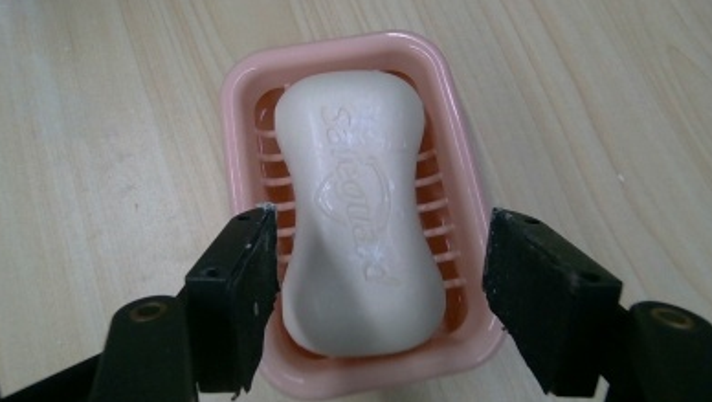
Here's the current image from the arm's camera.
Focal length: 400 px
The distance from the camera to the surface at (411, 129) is 0.127 meters.
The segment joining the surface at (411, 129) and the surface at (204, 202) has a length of 0.093 meters.
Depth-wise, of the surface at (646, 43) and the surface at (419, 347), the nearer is the surface at (419, 347).
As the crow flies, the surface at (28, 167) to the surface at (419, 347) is 0.177 meters.
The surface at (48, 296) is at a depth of 0.155 meters.
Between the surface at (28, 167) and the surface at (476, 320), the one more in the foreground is the surface at (476, 320).
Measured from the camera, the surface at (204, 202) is 0.166 meters away.
